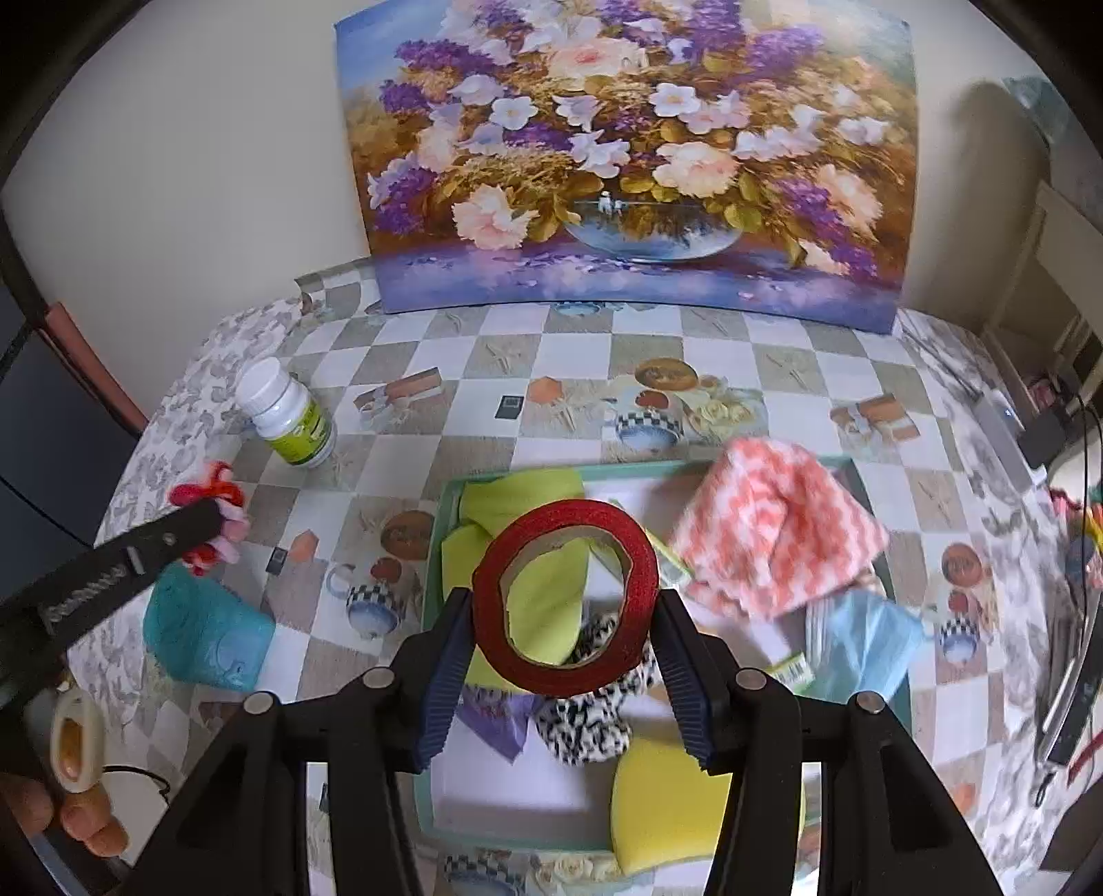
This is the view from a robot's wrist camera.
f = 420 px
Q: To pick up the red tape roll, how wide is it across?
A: approximately 5.1 centimetres
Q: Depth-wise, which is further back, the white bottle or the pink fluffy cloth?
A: the white bottle
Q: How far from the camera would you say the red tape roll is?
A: approximately 10.8 centimetres
